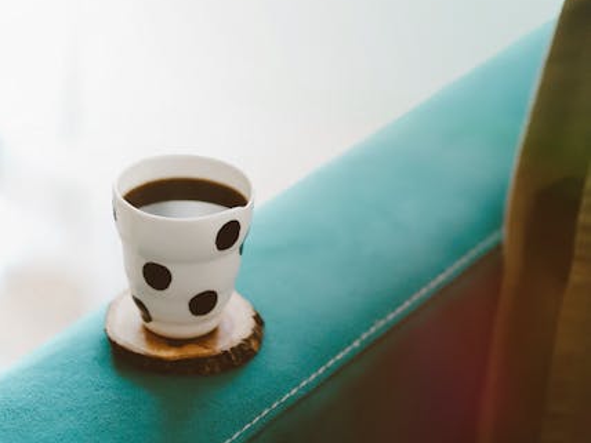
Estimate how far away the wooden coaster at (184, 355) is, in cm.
147.9
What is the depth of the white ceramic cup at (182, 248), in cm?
145.7
